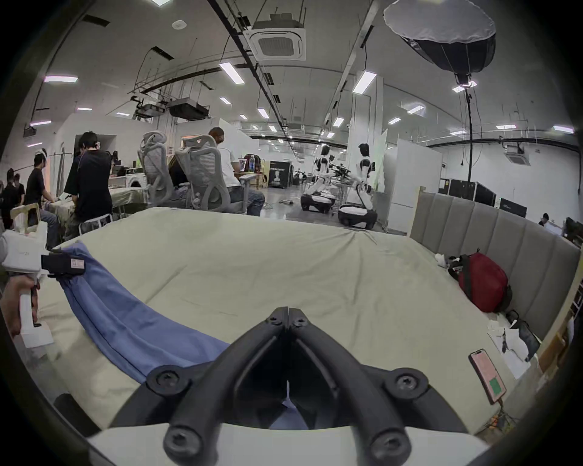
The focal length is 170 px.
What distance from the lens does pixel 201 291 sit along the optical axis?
37.3 centimetres

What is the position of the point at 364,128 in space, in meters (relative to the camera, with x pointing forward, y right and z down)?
(4.829, 2.481, -3.542)

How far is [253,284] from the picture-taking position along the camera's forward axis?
1.423 feet

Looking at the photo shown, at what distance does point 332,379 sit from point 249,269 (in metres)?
0.475

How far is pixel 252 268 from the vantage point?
1.670ft

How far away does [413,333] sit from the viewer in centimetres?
29.1

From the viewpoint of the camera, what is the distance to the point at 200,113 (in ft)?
16.637

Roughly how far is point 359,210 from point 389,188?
2.650 ft

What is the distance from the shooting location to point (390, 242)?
89.3 cm

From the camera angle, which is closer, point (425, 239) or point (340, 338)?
point (340, 338)

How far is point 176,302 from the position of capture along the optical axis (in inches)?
12.38

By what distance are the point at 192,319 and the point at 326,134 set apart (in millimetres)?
8271

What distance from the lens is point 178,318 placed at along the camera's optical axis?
27.7 cm

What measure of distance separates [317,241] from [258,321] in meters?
0.537

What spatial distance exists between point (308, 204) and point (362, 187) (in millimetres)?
1297

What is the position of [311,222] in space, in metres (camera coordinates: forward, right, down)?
(3.036, 0.345, -0.196)

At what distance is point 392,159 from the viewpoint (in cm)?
275.9

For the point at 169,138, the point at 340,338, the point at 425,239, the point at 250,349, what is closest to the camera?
the point at 250,349

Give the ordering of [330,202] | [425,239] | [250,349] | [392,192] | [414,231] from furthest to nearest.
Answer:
1. [330,202]
2. [392,192]
3. [414,231]
4. [425,239]
5. [250,349]

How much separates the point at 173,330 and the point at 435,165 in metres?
3.826

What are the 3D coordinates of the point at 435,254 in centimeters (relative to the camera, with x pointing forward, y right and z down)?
(77.0, 83.1, 12.0)

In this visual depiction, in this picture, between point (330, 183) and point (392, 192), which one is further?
point (330, 183)

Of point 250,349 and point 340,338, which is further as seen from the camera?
point 340,338
